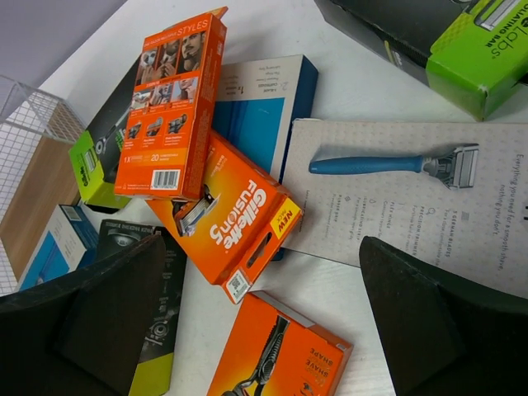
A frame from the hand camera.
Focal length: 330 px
The orange pack at x=163, y=153 within 30 centimetres of the fingers' ends? (yes/no) yes
Is the black-and-green pack at x=464, y=47 left or right of the robot hand? Hmm, right.
What's the remaining forward stroke to the black-and-green pack at x=464, y=47? In centimetres, please. A rough figure will do. Still 12 centimetres.
